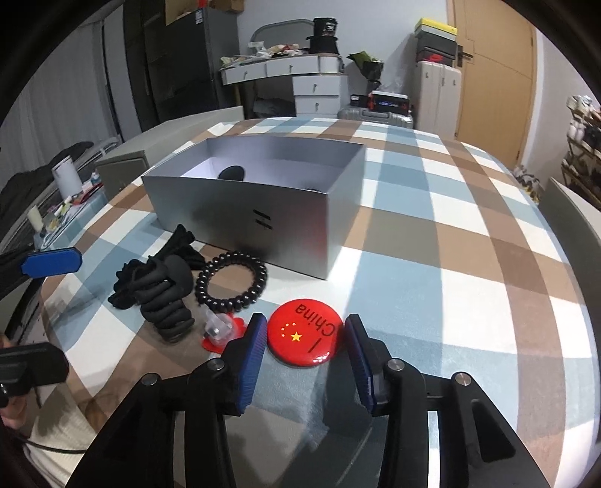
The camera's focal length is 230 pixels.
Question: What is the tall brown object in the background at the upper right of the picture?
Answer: It is a door.

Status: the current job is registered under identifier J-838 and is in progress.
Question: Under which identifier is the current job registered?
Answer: The current job is registered under identifier J-838.

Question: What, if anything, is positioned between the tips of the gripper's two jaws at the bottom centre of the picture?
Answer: A round red badge with yellow stars and white lettering is between the tips of the jaws.

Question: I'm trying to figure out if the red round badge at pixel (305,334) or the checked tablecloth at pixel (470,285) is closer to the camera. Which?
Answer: The red round badge

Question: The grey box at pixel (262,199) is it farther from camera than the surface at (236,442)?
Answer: Yep

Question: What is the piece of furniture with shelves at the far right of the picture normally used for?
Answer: It is normally used for storing shoes.

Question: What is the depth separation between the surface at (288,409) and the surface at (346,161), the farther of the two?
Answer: 87 millimeters

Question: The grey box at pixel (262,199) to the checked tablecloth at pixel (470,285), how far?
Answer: 158 millimeters

